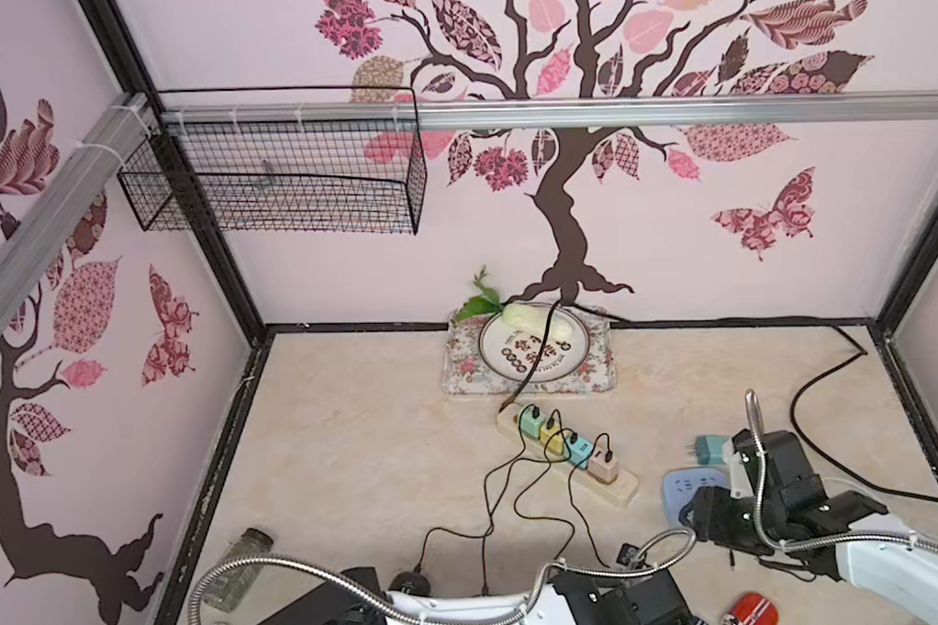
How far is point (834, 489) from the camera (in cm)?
101.2
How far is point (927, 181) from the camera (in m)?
1.088
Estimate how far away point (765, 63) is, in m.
0.918
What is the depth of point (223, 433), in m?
1.140
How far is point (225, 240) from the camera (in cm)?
110.8
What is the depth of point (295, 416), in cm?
110.8
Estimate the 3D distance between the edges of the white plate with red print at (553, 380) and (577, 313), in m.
0.138
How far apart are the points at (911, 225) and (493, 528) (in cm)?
87.5
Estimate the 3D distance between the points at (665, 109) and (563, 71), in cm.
15.3
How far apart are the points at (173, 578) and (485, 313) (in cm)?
64.9
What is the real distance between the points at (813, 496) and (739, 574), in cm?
27.9
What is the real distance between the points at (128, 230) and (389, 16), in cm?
43.3
